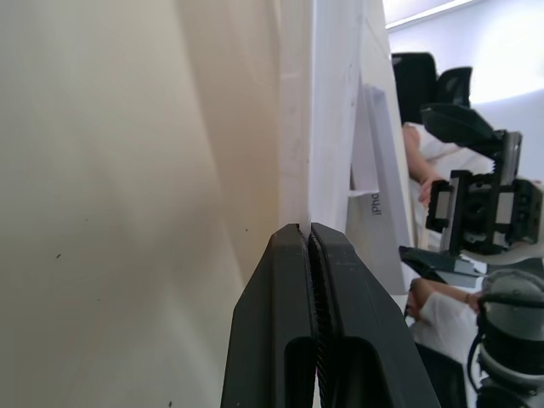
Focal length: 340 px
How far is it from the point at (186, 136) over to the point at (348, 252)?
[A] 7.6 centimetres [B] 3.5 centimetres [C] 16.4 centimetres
A

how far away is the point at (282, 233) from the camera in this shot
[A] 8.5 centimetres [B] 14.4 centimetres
A

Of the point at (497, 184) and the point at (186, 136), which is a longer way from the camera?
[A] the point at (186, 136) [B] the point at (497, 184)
B

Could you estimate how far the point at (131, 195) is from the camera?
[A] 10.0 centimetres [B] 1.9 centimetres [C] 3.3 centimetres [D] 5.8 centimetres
A

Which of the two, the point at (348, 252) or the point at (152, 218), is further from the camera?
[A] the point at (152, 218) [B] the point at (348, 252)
A

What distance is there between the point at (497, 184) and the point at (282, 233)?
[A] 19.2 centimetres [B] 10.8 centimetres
A

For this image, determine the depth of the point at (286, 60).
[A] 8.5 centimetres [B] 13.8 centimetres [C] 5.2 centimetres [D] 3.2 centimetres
A

